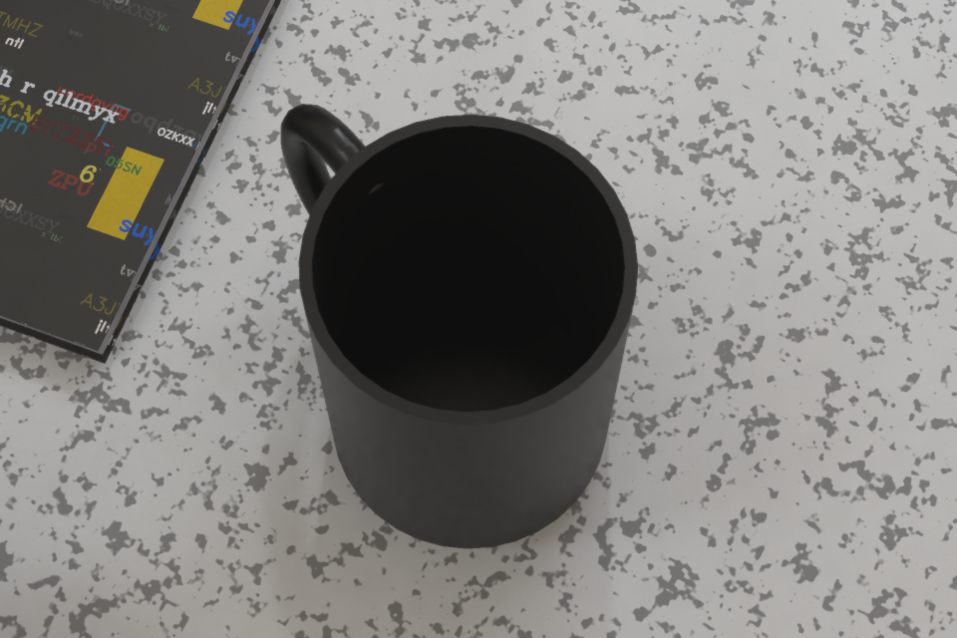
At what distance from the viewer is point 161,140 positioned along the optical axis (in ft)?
1.729

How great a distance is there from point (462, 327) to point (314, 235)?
0.105 meters

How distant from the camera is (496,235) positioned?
1.575ft

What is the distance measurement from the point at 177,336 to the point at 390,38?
11.3 cm

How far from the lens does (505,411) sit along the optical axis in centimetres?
39.9

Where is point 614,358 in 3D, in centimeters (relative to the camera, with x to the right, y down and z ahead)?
(3.1, 0.9, 41.3)

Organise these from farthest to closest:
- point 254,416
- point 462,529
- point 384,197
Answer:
point 254,416
point 462,529
point 384,197

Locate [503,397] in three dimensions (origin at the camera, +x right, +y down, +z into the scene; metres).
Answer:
(0.007, 0.022, 0.504)

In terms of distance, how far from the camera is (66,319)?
0.506 metres

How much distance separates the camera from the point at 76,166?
52.4 centimetres

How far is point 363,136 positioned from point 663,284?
0.099 m

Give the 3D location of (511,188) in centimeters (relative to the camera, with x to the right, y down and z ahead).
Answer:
(0.8, -3.2, 45.2)

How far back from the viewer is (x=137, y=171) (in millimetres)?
523

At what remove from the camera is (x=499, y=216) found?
1.538 ft

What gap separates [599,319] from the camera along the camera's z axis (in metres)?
0.471

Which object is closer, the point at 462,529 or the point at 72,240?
the point at 462,529

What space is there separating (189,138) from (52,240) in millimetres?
49

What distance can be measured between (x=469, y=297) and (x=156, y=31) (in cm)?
12.4

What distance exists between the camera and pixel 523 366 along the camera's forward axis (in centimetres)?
50.8

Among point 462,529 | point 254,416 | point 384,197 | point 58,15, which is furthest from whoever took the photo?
point 58,15

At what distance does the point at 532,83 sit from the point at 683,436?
0.388ft

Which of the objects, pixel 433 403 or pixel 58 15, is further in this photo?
pixel 58 15

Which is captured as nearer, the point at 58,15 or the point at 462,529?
the point at 462,529
